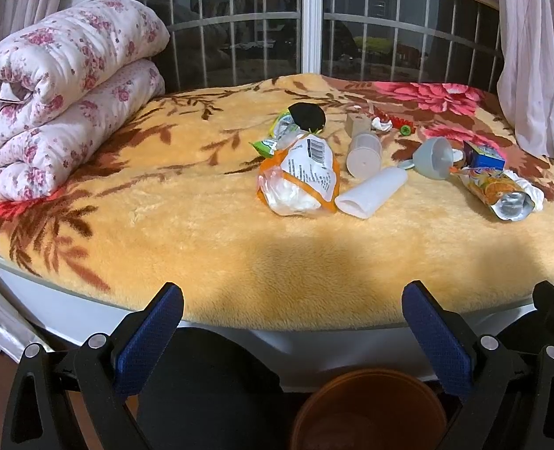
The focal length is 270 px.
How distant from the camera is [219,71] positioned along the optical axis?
0.82 meters

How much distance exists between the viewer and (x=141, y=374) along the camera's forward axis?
7.0cm

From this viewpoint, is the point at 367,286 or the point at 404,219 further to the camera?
the point at 404,219

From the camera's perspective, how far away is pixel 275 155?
28.9 cm

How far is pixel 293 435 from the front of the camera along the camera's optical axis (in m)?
0.29

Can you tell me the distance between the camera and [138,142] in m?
0.45

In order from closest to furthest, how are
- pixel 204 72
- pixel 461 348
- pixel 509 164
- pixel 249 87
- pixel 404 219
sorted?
pixel 461 348 → pixel 404 219 → pixel 509 164 → pixel 249 87 → pixel 204 72

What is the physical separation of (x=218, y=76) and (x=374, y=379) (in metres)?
0.97

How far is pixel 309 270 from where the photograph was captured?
216mm

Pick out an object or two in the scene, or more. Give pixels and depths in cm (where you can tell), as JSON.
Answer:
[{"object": "white tube", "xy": [370, 192], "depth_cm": 24.6}, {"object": "grey funnel-like cup", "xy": [434, 156], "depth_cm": 32.7}, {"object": "clear plastic cup", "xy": [363, 154]}, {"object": "orange bin", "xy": [366, 427], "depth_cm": 40.4}, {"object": "yellow floral blanket", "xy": [160, 198], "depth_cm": 28.6}, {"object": "rolled floral quilt", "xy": [40, 96]}]

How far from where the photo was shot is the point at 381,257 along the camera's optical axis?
0.21 metres

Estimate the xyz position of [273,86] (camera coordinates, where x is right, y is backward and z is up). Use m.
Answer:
(-0.013, -0.668, 0.375)

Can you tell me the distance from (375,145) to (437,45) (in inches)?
29.31

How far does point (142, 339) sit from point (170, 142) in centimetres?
43.2

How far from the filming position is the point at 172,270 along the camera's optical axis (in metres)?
0.22

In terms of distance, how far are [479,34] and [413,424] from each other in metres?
1.19

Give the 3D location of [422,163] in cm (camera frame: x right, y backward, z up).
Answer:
(20.9, -34.4, 8.7)

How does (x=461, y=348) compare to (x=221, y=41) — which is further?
(x=221, y=41)
